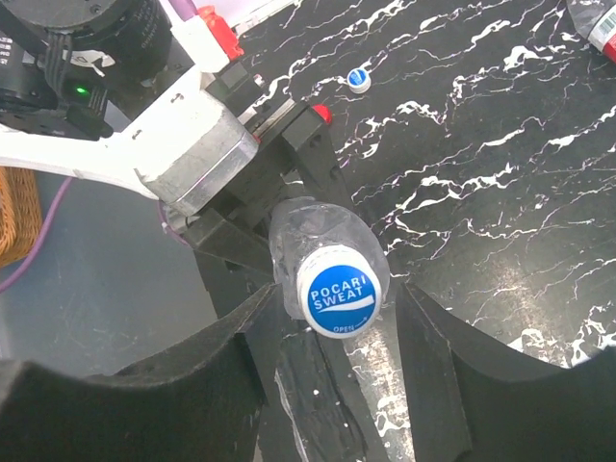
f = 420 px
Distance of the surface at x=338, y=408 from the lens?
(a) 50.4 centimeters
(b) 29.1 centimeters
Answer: (a)
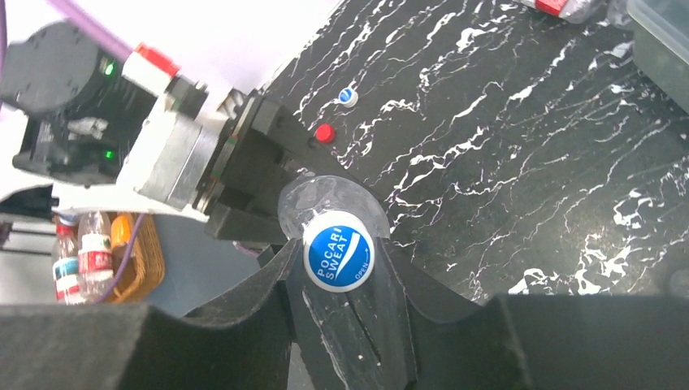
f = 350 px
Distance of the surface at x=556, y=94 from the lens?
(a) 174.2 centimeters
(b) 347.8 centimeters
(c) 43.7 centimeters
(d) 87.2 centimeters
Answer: (c)
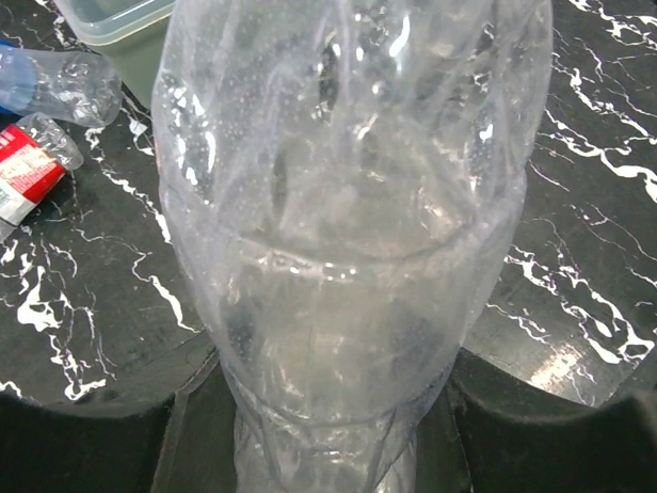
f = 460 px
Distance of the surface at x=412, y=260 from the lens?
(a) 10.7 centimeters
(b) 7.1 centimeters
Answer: (b)
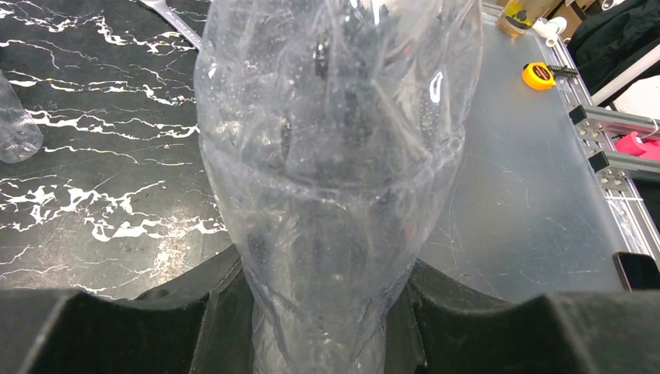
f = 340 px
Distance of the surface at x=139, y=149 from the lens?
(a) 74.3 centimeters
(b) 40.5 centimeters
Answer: (b)
